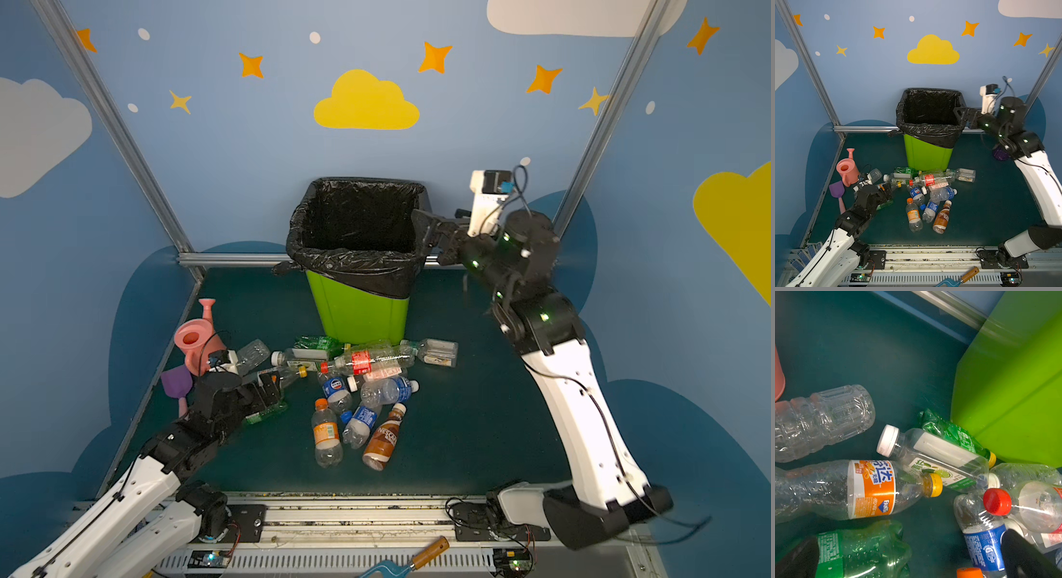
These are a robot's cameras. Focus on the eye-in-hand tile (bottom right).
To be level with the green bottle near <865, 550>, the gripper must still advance 4.4 cm.
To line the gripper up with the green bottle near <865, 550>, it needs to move 3.7 cm left.
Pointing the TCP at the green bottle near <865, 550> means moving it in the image down.
